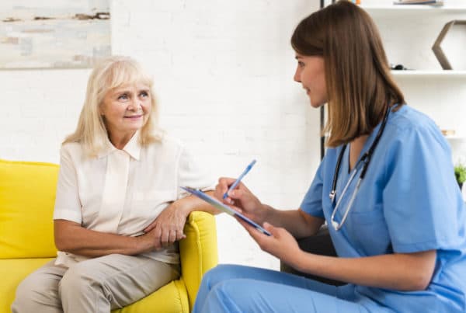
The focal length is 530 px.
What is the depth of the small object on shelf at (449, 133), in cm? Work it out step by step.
Edges: (441, 132), (455, 132)
Real size: about 7.4 cm
Size in pixels = 455 - 441 = 14 px
Depth = focal length * real size / size in pixels = 530 * 7.4 / 14 = 280.1 cm
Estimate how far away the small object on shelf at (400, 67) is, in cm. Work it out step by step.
Edges: (390, 68), (407, 68)
Real size: about 9.1 cm
Size in pixels = 407 - 390 = 17 px
Depth = focal length * real size / size in pixels = 530 * 9.1 / 17 = 283.7 cm
